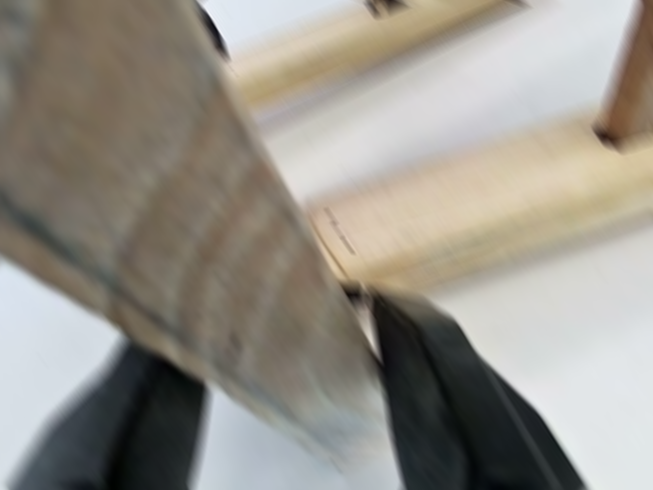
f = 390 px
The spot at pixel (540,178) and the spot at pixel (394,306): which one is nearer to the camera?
The nearer one is the spot at pixel (394,306).
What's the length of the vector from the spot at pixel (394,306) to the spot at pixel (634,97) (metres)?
approx 0.099 m
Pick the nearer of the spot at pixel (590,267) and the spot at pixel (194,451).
The spot at pixel (194,451) sits closer.
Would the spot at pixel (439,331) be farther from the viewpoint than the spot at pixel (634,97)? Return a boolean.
False
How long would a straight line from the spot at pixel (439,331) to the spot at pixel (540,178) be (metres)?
About 0.077 m.
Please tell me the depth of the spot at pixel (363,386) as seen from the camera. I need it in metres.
About 0.088 m from the camera.
